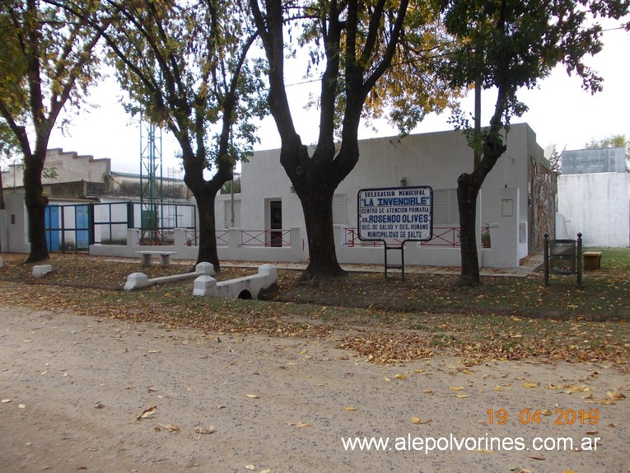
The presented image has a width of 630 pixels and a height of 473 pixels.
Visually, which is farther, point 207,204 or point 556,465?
point 207,204

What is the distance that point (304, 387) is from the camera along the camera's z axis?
17.5 feet

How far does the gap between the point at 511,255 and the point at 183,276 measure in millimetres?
10073

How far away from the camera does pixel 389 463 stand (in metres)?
3.68

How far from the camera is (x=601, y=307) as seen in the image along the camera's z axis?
9.74m

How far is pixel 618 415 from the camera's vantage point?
172 inches

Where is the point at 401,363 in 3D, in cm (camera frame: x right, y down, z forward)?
(106, 155, 620)

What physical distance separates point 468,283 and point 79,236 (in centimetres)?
2112

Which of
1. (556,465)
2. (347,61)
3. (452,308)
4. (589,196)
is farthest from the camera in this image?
(589,196)

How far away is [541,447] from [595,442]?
17.3 inches

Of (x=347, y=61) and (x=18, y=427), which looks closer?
(x=18, y=427)

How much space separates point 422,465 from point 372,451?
1.32 feet

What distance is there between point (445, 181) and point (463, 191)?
7787 mm

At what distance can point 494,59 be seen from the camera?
10.5m

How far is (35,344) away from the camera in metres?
7.47

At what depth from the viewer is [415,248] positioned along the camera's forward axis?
17.2 metres

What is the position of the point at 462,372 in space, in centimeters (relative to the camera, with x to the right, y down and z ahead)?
(167, 155, 577)

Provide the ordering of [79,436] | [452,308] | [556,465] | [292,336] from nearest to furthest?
[556,465]
[79,436]
[292,336]
[452,308]

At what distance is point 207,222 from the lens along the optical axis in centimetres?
1646

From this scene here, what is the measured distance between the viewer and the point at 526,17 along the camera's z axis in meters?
10.3

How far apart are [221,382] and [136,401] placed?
36.5 inches

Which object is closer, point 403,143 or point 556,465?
point 556,465

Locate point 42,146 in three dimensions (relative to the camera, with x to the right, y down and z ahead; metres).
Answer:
(-10.48, -3.47, 19.54)
